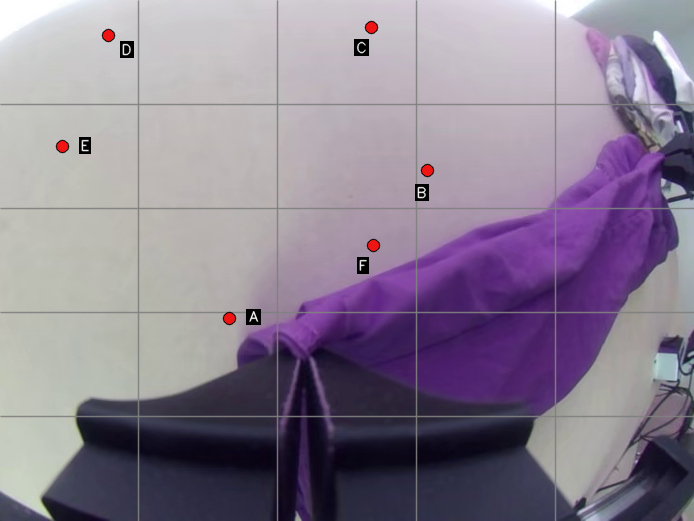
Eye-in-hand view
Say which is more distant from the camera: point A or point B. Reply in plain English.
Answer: I think point B.
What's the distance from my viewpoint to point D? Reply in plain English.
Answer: Point D sits about 15.1 centimeters away.
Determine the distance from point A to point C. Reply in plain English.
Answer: Close to 24.4 centimeters.
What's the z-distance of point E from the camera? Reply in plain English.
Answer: About 13.8 centimeters from the camera.
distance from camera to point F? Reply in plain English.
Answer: Maybe 20.1 centimeters.
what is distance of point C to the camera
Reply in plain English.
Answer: Depth: 22.3 centimeters.
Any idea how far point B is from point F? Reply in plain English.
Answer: I'd say 7.0 centimeters.
